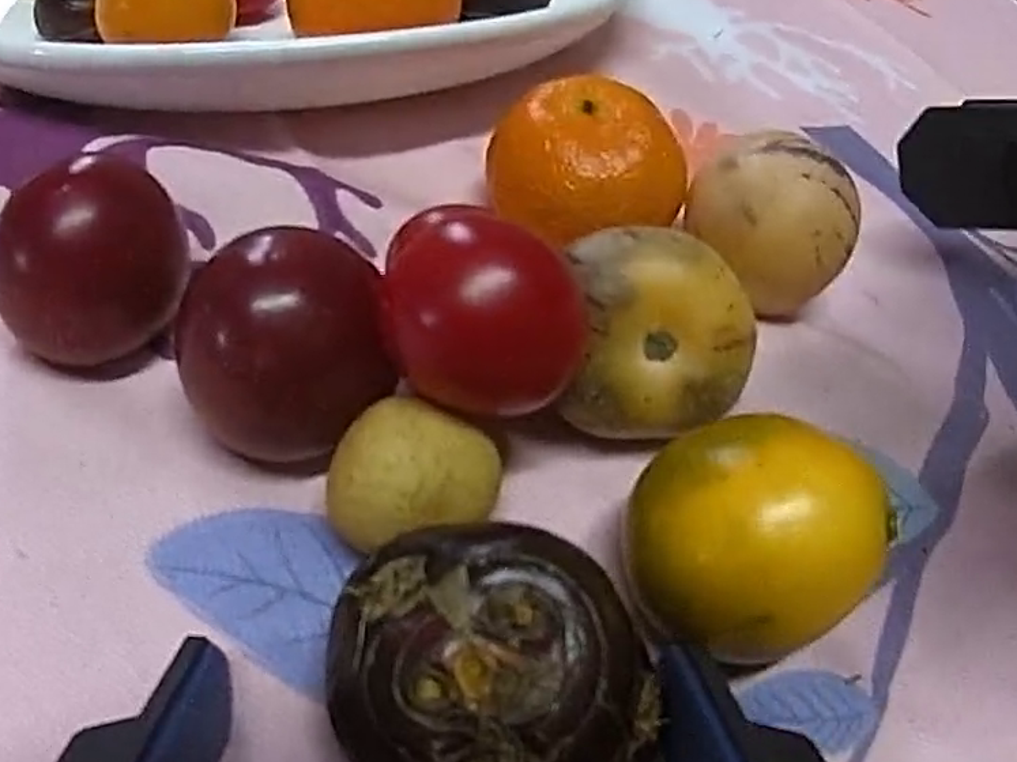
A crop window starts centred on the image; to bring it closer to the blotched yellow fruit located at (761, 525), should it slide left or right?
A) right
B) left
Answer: A) right
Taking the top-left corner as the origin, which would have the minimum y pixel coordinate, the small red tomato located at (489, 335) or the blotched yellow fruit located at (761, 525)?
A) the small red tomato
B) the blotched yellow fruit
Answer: A) the small red tomato
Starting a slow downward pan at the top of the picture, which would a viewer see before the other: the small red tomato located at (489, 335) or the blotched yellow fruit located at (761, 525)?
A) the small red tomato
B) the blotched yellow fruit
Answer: A) the small red tomato
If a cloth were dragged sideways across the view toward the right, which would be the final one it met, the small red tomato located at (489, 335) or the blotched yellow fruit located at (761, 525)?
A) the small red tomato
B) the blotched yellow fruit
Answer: B) the blotched yellow fruit
